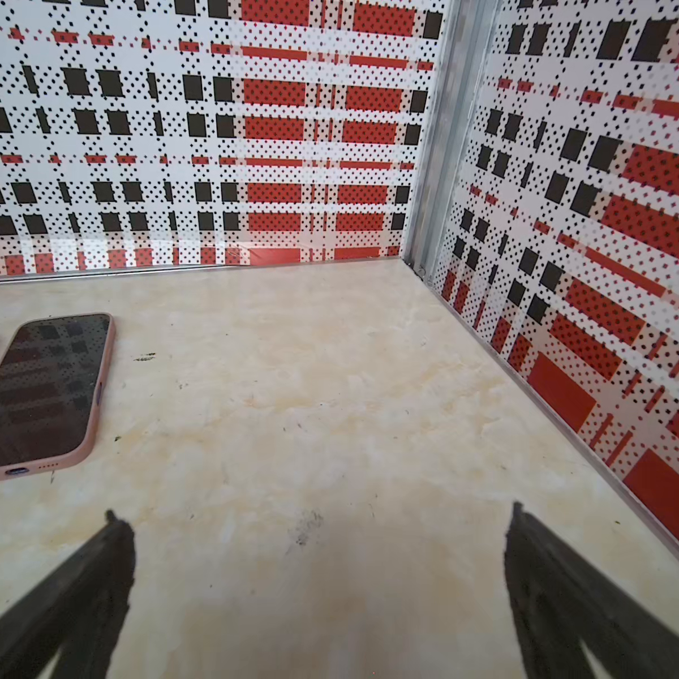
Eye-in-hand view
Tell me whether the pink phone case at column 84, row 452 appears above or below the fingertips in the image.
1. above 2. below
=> 1.
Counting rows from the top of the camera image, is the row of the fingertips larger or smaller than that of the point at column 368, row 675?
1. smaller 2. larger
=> 1.
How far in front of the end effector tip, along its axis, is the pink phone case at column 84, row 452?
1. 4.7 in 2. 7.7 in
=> 1.
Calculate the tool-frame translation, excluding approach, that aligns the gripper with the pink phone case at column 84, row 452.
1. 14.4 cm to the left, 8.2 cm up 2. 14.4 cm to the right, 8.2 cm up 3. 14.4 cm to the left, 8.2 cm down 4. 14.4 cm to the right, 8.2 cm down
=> 3.
